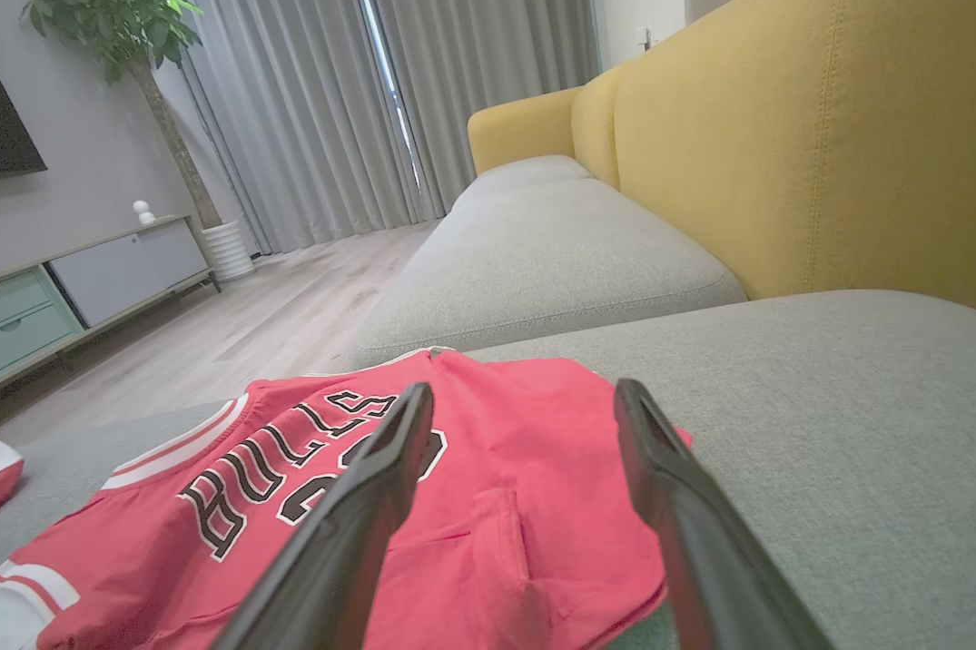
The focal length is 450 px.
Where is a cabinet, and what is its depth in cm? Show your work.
Position in the image: (73, 287)
Endpoints: (31, 263), (74, 344)
Size in pixels = sqrt((74 - 31)^2 + (344 - 263)^2) = 92 px
Actual size: about 35.8 cm
Depth = focal length * actual size / size in pixels = 450 * 35.8 / 92 = 175.1 cm
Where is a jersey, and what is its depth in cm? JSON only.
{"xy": [162, 531], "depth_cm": 22.6}
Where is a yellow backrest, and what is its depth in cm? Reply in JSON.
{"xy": [842, 151], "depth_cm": 44.7}
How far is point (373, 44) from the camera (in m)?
3.09
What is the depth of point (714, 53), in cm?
63.0
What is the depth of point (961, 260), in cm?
48.1
